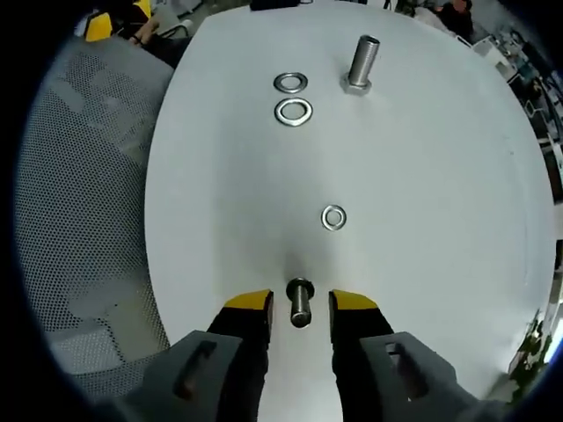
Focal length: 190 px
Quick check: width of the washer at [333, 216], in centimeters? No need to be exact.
Around 2 cm across.
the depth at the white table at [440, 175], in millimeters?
Its depth is about 149 mm.
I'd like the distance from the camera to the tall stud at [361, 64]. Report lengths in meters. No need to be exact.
Roughly 0.13 m from the viewpoint.
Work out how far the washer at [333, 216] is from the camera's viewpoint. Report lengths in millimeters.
The camera is 143 mm from the washer at [333, 216].
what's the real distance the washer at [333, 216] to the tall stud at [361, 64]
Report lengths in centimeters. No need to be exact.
Straight line: 15 cm.
